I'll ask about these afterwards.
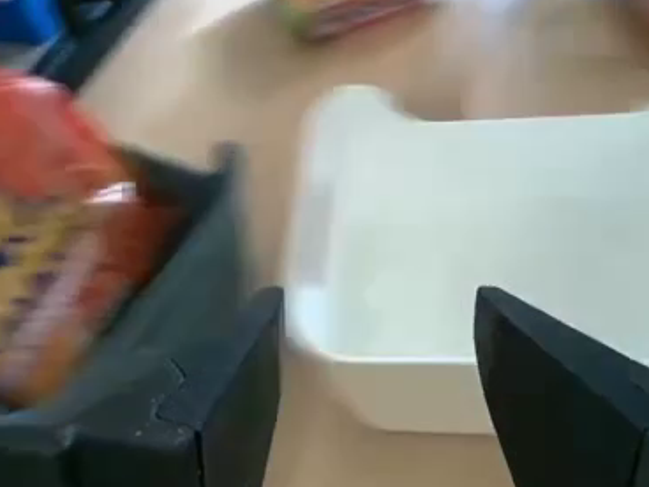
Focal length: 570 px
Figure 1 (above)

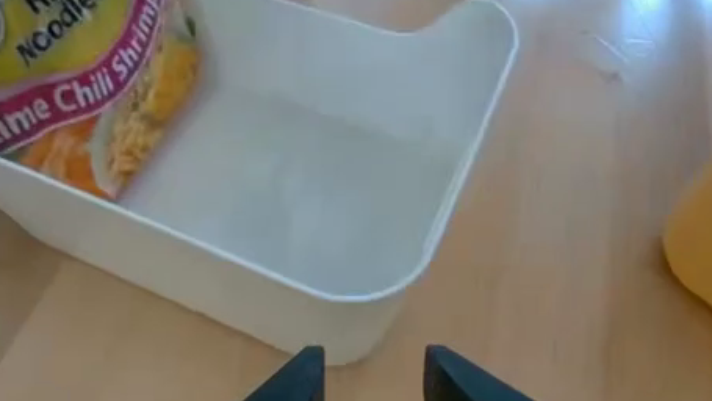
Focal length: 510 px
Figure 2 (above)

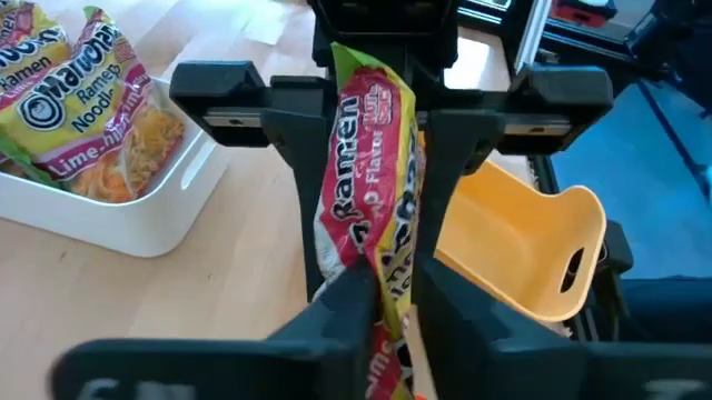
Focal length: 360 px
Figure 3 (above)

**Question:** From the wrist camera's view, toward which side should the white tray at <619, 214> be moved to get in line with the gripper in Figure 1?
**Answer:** left

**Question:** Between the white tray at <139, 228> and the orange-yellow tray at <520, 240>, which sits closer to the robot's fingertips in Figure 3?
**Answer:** white tray

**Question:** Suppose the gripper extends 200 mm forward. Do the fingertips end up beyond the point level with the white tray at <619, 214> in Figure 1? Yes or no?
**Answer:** yes

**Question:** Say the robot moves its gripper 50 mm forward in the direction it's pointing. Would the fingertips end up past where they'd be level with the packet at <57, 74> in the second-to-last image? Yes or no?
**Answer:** no

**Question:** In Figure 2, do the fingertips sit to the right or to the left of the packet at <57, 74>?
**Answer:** right

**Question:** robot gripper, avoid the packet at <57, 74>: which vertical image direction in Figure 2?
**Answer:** down

